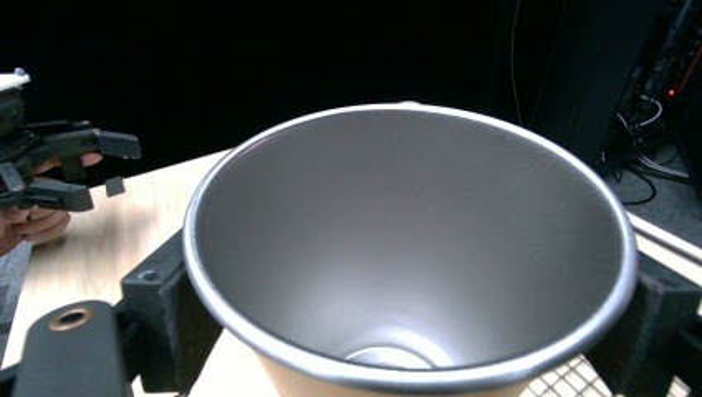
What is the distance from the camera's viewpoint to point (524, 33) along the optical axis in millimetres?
1495

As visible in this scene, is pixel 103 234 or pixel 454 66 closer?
pixel 103 234

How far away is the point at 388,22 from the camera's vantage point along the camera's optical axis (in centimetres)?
111.0

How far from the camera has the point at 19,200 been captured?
28.7cm

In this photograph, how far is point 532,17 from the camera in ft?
4.718

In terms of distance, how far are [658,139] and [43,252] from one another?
2089 millimetres

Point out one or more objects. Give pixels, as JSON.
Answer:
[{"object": "cup", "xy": [414, 248]}]

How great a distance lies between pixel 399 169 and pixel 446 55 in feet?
4.486

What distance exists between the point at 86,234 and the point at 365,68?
0.912m

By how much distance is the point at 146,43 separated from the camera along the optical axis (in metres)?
0.760

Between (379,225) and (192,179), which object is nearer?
(379,225)

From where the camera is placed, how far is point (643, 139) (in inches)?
62.20

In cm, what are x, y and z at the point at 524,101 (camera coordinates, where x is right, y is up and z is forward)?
(78.5, 43.7, 162.0)

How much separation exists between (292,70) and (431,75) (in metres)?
0.578

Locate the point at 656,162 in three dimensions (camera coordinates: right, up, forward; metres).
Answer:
(1.373, 0.159, 1.603)

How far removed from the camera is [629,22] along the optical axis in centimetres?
121.0

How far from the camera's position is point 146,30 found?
2.463ft
